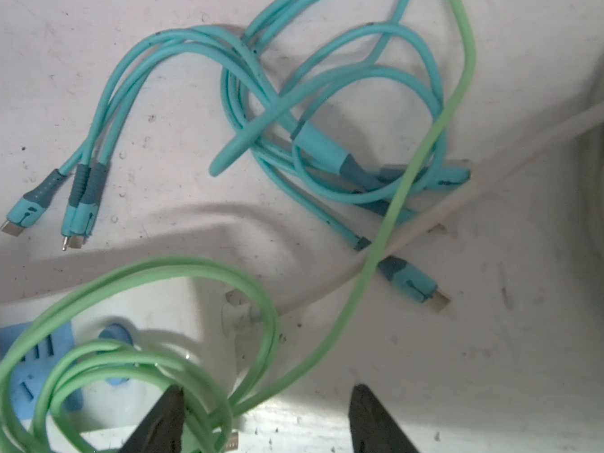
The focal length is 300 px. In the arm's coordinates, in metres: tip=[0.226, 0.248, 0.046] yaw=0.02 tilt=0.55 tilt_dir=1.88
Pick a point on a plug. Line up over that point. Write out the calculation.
Plug: at (34, 201)
Spot straight below the gripper: (280, 357)
Error right in the image ≈ -0.116 m
Error up in the image ≈ 0.065 m
Image right, in the arm's axes = (cos(yaw), sin(yaw)) = (cos(0.02), sin(0.02)) = (1.000, 0.020)
Image up, in the arm's axes = (-sin(yaw), cos(yaw)) = (-0.020, 1.000)
Move = error right × image right + error up × image up = -0.116 × (1.000, 0.020) + 0.065 × (-0.020, 1.000) = (-0.117, 0.063) m
Target = tip + move = (0.226, 0.248) + (-0.117, 0.063) = (0.109, 0.311) m
Length of the move = √((-0.117)² + 0.063²) = 0.133 m
Already lined up (within 0.02 m)? 0.133 ≥ 0.02, so no
